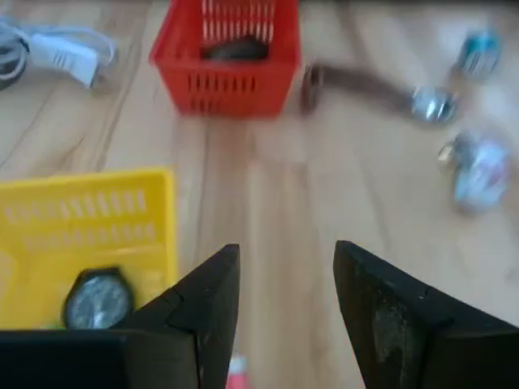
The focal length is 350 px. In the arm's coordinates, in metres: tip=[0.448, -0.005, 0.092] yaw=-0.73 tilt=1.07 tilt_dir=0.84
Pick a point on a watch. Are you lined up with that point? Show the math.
Watch: at (97, 297)
Spot straight below the gripper: (276, 359)
Gap right in the image ≈ -0.094 m
Gap up in the image ≈ 0.022 m
Image right, in the arm's axes = (cos(yaw), sin(yaw)) = (cos(-0.73), sin(-0.73)) = (0.745, -0.667)
Image up, in the arm's axes = (-sin(yaw), cos(yaw)) = (0.667, 0.745)
Move = gap right × image right + gap up × image up = -0.094 × (0.745, -0.667) + 0.022 × (0.667, 0.745) = (-0.055, 0.079) m
Target = tip + move = (0.448, -0.005) + (-0.055, 0.079) = (0.393, 0.074) m
Distance to move = √((-0.055)² + 0.079²) = 0.096 m
Lined up (within 0.02 m)? 0.096 ≥ 0.02, so no
